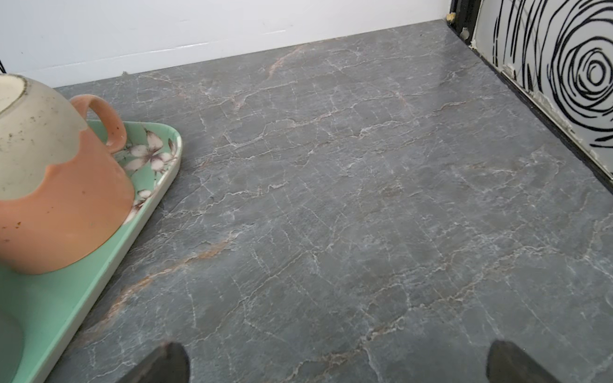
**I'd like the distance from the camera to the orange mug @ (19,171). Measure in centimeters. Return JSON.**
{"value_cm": 19.3}

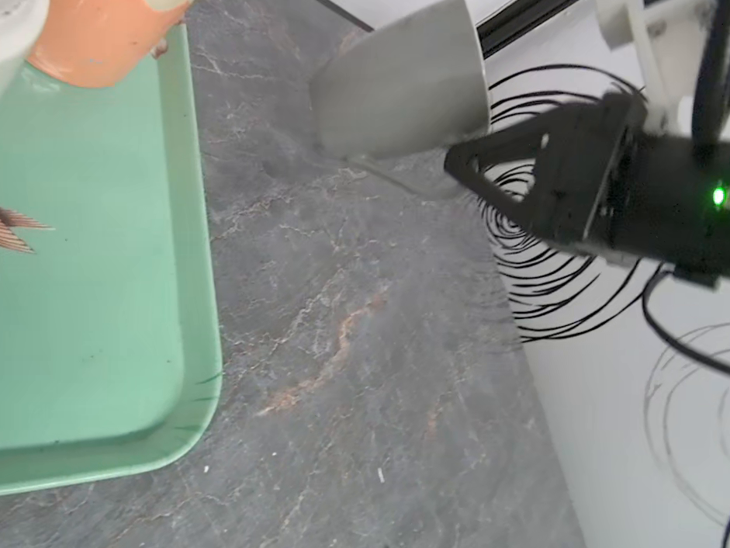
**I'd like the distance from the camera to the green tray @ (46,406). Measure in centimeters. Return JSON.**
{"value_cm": 18.1}

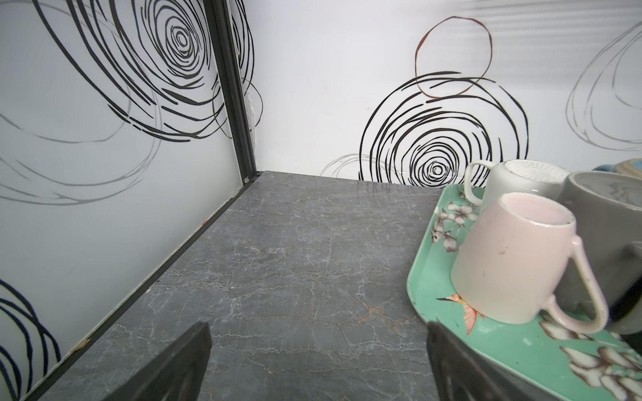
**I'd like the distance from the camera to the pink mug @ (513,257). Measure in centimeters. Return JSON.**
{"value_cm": 19.4}

